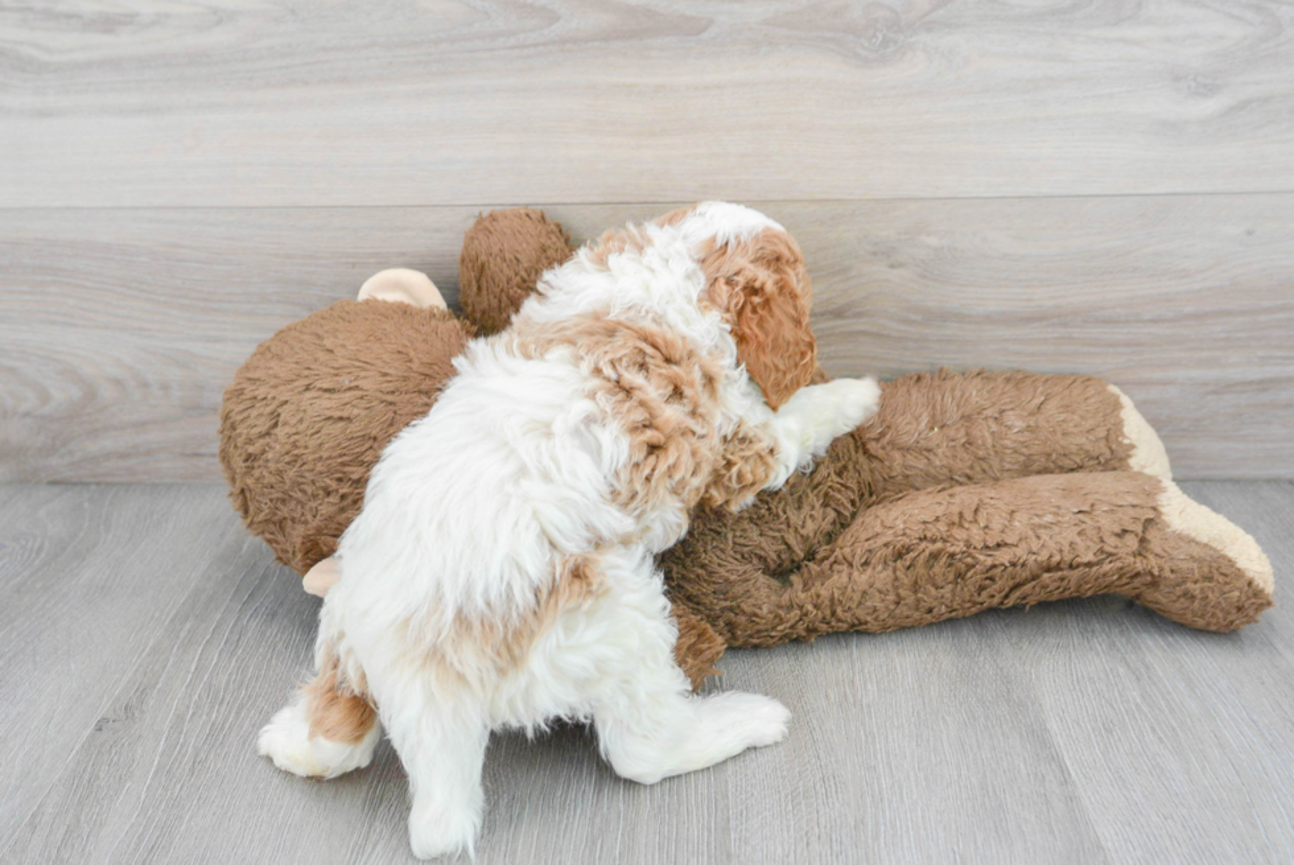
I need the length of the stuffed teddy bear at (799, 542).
around 58.0 cm
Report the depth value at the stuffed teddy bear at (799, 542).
around 69.1 cm
